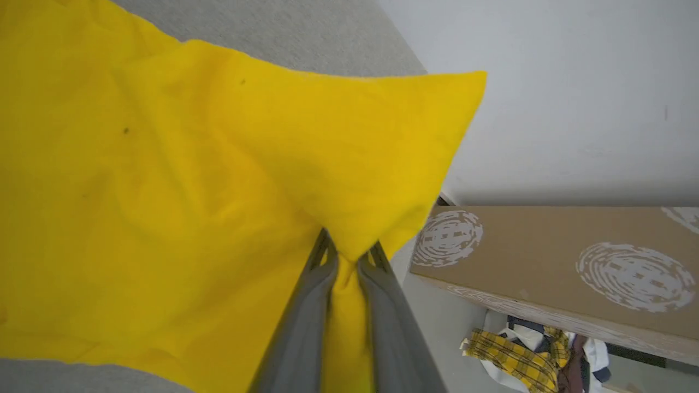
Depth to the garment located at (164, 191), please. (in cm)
11 centimetres.
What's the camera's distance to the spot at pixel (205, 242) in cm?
11 centimetres.
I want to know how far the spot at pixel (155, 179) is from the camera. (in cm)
11 centimetres.
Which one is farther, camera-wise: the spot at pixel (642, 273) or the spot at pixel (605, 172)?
The spot at pixel (605, 172).
